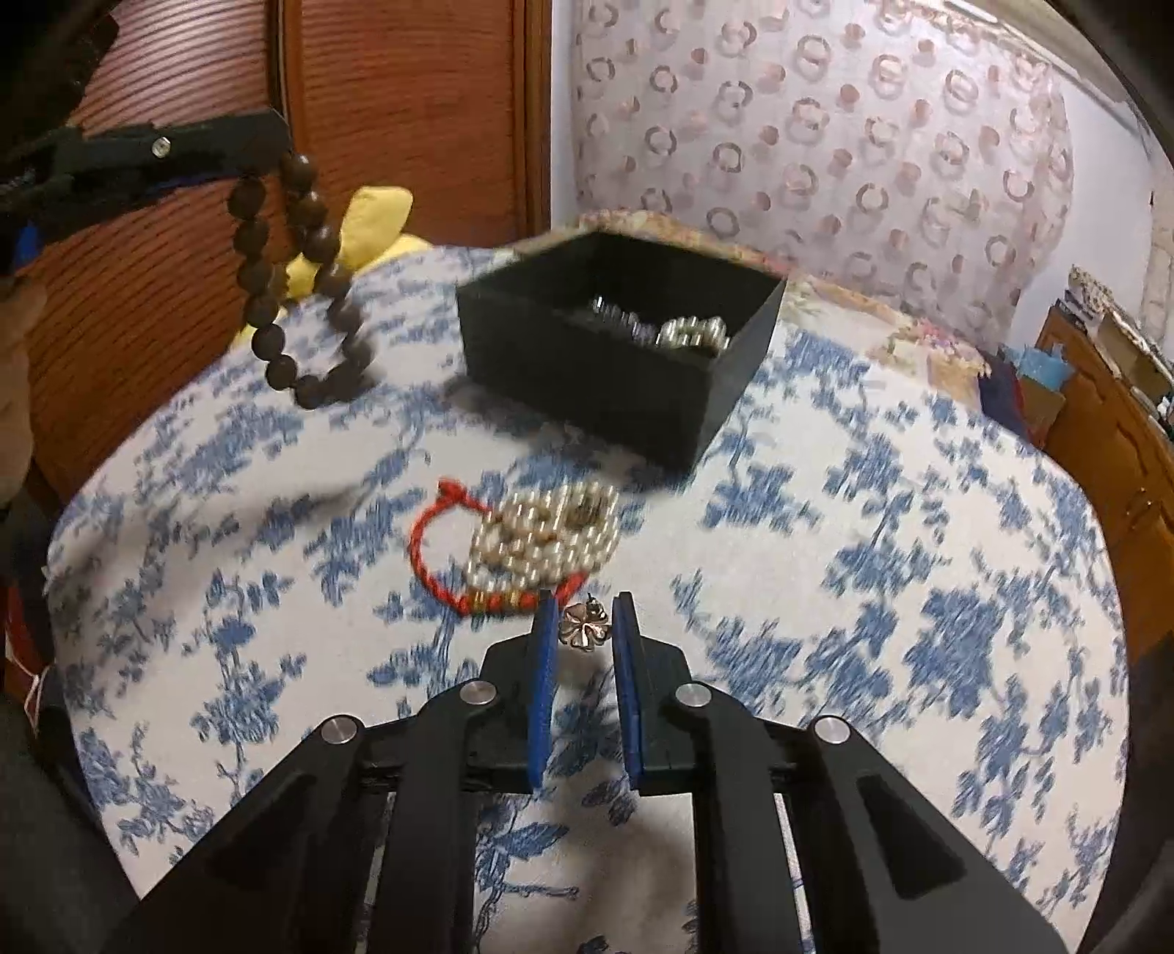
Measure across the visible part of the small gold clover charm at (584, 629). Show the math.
Real span ≈ 1.6 cm
Opposite edges: (570, 603), (595, 648)
Span in the image = √((595 − 570)² + (648 − 603)²) = 51 px
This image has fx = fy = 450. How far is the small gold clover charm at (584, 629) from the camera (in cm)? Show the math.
Distance from the camera = focal length × real span / span in the image = 450 × 1.6 / 51 = 14.1 cm
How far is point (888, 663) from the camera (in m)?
0.130
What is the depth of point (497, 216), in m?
1.120
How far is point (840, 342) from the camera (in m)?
0.875
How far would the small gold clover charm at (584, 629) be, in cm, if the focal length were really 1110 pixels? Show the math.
Distance from the camera = focal length × real span / span in the image = 1110 × 1.6 / 51 = 34.8 cm
